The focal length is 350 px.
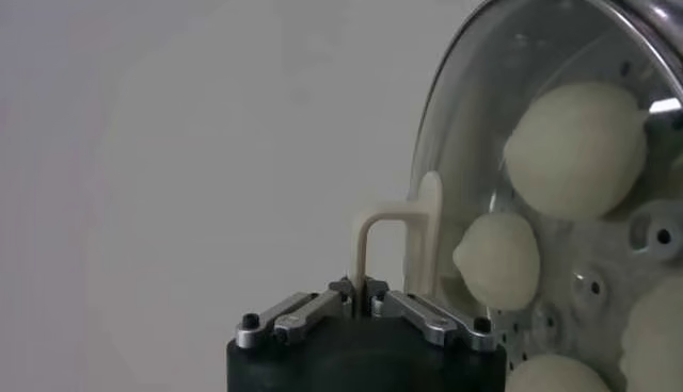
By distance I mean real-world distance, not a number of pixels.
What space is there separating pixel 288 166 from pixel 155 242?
232 millimetres

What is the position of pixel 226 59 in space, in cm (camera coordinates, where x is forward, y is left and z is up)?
(48.8, 16.2, 19.3)

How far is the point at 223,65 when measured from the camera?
0.489 meters

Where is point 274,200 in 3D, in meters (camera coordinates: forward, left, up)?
(0.523, 0.101, -0.005)

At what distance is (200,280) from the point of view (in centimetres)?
53.9

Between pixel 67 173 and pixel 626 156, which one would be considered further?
pixel 67 173

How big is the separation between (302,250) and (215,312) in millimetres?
172

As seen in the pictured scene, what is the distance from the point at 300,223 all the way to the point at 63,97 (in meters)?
0.375

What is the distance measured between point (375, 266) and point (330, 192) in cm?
14.1

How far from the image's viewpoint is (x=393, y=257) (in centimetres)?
55.5

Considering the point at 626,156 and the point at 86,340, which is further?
the point at 86,340

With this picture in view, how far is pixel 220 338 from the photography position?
1.831ft

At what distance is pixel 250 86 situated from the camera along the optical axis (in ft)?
1.623

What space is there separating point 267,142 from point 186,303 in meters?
0.281

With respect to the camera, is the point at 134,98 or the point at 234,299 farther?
the point at 234,299

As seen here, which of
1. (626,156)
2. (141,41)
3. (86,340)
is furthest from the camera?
(86,340)

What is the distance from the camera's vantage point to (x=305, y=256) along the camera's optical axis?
540 millimetres

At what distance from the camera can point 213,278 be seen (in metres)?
0.540

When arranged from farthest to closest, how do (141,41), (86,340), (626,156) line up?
1. (86,340)
2. (141,41)
3. (626,156)

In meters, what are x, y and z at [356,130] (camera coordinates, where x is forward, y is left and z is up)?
(0.511, -0.020, 0.098)

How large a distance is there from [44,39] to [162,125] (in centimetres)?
18.8

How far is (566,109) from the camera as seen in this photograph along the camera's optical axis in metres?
0.165

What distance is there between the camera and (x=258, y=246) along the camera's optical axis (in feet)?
1.751
